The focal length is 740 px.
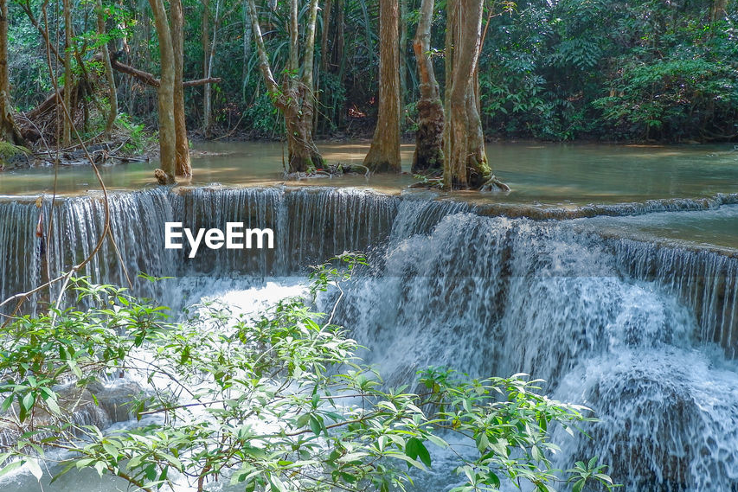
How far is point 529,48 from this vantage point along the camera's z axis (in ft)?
55.2

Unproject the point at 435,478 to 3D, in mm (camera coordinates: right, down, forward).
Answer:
(499, 1775, 5706)

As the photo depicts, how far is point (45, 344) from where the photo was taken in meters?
2.46

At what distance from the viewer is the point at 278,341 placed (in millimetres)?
2810

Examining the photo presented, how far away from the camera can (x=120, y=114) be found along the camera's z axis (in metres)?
14.8

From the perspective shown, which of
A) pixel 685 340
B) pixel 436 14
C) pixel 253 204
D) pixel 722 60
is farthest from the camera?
pixel 436 14

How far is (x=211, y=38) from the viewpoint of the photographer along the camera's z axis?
1910 cm

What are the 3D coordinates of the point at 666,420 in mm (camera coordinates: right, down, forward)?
(2091, 1234, 5428)

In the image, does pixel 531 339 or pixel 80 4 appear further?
pixel 80 4

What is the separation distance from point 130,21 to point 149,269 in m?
6.40

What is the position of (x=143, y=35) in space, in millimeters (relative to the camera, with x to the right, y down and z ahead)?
(-5477, -5123, 17356)

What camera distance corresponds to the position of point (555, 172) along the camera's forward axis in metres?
11.2

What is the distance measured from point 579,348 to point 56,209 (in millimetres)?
5691

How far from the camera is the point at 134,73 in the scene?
444 inches

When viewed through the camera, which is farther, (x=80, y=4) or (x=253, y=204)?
(x=80, y=4)

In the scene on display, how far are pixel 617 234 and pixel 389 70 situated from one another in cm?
468

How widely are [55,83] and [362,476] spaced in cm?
210

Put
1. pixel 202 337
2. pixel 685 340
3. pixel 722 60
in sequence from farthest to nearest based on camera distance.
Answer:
pixel 722 60 → pixel 685 340 → pixel 202 337

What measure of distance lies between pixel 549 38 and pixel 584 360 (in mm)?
12447

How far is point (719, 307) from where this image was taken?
19.7 feet

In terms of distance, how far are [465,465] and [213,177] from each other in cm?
912

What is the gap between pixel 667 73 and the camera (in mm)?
14252

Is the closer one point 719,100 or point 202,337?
point 202,337
